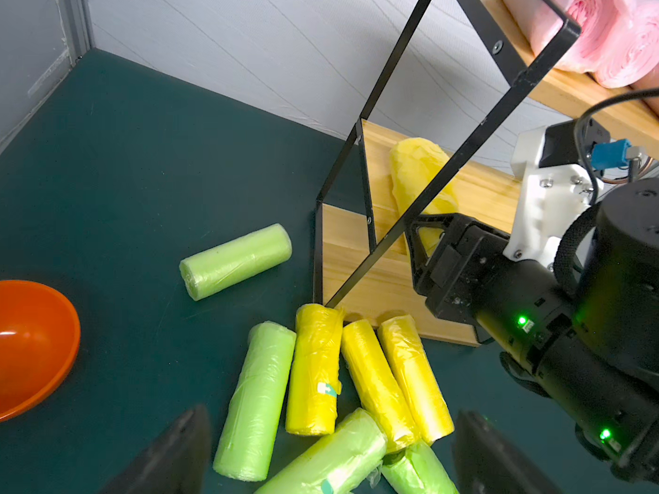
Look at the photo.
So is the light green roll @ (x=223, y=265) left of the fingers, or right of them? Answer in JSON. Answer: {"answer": "left"}
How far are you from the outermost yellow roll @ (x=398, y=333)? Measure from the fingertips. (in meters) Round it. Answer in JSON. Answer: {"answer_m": 0.33}
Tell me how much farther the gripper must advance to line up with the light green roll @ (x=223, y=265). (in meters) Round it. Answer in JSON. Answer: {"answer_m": 0.27}
